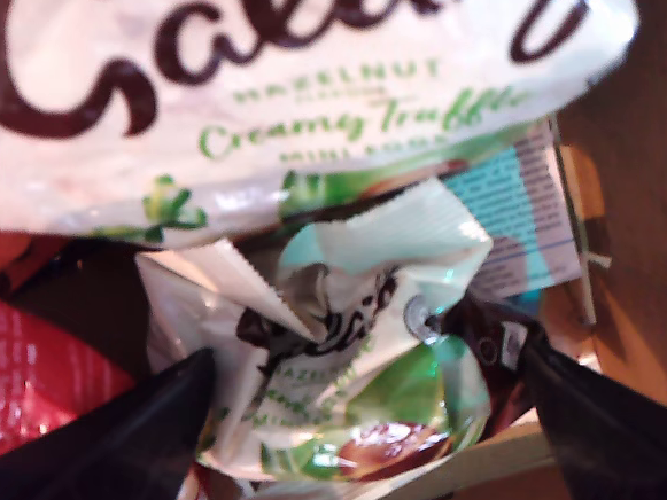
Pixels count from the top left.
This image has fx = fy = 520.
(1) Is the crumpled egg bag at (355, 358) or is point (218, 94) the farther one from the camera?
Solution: The crumpled egg bag at (355, 358)
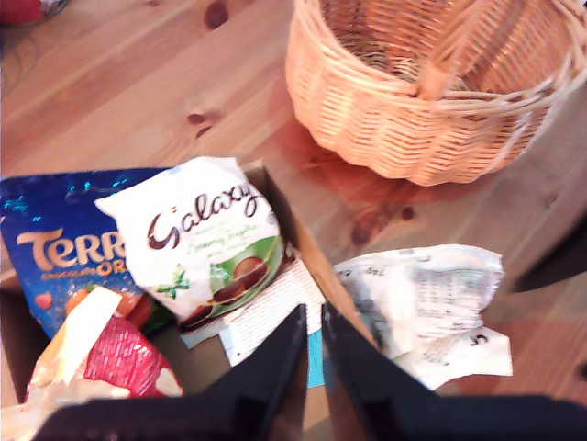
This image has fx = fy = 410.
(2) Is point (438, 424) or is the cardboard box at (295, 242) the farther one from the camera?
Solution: The cardboard box at (295, 242)
